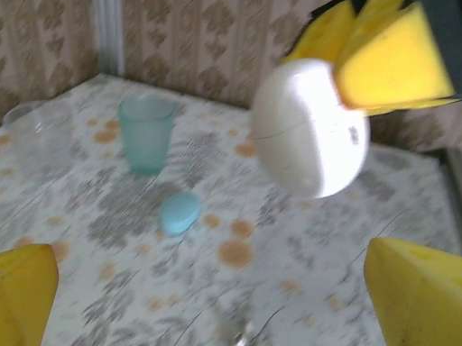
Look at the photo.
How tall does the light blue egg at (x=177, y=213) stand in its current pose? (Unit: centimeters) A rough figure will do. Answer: 3 centimetres
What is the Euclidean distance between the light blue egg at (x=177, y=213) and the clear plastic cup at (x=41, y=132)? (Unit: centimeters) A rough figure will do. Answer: 20 centimetres
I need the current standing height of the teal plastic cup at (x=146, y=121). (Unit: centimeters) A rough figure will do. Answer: 10 centimetres
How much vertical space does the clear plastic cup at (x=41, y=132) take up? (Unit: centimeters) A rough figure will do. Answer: 9 centimetres
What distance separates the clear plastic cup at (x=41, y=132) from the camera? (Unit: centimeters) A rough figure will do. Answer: 44 centimetres
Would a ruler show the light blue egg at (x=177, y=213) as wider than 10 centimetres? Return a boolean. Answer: false
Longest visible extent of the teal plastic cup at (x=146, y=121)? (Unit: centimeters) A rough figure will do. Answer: 11 centimetres
